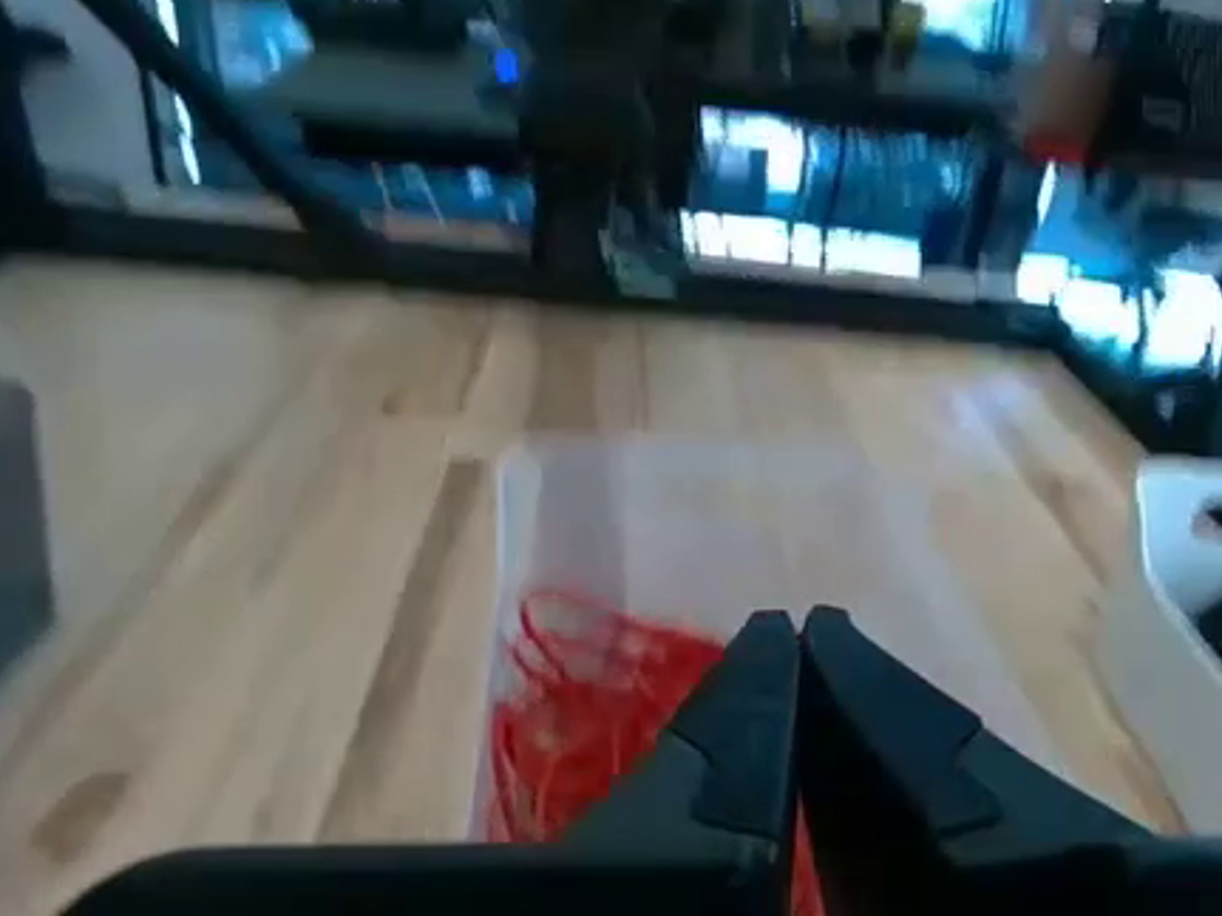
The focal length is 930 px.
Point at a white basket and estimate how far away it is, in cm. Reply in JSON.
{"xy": [696, 531], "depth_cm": 42.5}
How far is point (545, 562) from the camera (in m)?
0.386
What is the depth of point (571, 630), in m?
0.337
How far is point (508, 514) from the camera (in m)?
0.415
